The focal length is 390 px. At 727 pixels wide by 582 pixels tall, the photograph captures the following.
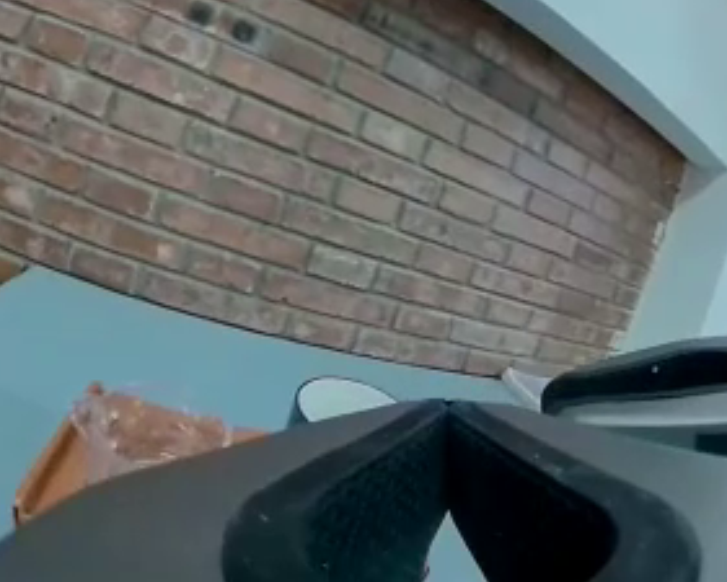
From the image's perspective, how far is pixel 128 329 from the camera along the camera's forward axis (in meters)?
0.509

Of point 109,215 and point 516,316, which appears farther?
point 516,316

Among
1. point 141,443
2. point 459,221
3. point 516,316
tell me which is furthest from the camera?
point 516,316

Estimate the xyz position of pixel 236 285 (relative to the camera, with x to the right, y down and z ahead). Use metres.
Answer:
(-0.199, -0.005, 0.619)

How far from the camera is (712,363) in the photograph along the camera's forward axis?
131 millimetres

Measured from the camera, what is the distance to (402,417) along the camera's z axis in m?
0.107

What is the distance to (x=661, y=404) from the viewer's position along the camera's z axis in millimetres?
109

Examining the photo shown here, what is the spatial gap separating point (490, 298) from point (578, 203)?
0.282 m

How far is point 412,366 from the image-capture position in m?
0.740

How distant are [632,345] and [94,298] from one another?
3.686 feet

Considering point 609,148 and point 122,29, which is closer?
point 122,29

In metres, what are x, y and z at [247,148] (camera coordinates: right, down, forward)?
(-0.179, -0.205, 0.556)

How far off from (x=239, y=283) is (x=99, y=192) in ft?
0.816

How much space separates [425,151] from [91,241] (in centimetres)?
54.4

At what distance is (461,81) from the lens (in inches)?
23.08

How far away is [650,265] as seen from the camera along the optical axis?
0.837 meters

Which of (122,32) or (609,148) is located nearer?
(122,32)

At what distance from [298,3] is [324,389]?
0.551 metres

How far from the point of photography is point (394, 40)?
0.542 m

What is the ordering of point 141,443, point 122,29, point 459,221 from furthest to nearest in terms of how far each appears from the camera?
point 459,221, point 122,29, point 141,443

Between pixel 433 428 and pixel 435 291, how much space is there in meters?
0.608

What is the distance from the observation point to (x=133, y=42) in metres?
0.468

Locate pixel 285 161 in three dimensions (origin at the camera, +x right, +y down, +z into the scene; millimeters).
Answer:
(-122, -192, 574)
